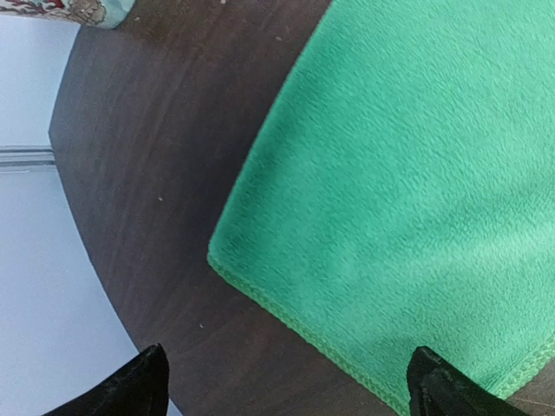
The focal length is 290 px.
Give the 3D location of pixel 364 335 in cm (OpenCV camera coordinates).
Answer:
(3.3, 4.9, 11.0)

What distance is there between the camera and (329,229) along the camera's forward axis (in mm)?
116

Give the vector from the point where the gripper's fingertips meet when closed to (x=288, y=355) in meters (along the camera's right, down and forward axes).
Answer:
(0.001, 0.018, 0.044)

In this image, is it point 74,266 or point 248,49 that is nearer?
point 248,49

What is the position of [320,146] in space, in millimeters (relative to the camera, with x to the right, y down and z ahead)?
(14, -28, 113)

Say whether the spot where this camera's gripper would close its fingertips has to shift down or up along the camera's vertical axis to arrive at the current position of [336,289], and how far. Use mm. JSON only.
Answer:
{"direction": "up", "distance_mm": 23}

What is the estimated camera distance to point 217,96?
0.145 m

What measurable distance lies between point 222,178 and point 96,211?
0.176m

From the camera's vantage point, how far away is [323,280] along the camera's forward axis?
4.65 inches

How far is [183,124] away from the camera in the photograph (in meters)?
0.161

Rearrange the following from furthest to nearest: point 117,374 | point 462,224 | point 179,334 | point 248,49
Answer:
point 179,334
point 248,49
point 462,224
point 117,374

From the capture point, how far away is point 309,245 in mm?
121

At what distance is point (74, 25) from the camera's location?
0.266m

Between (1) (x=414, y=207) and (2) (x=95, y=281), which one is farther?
(2) (x=95, y=281)

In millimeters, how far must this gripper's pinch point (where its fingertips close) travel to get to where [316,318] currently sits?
31

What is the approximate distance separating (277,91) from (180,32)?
0.097 metres

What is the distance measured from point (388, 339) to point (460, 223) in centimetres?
5.3

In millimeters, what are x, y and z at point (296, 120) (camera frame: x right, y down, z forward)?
(5, -39, 114)

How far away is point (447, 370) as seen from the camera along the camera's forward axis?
70 mm

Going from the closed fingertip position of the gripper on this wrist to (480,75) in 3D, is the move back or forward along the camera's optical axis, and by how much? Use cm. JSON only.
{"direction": "back", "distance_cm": 1.7}

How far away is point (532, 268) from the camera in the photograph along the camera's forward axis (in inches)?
2.99

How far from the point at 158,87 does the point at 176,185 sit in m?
0.072

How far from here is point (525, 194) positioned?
74mm

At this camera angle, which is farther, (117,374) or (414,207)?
(414,207)

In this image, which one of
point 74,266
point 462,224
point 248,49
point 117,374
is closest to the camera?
point 117,374

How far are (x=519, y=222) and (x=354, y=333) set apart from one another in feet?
0.255

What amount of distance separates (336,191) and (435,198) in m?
0.039
